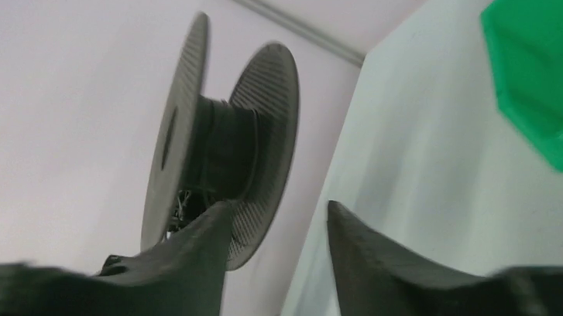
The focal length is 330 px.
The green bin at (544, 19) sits 35.1 cm from the gripper's fingertips.
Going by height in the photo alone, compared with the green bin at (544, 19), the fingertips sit lower.
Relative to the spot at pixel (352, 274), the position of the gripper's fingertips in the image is higher.
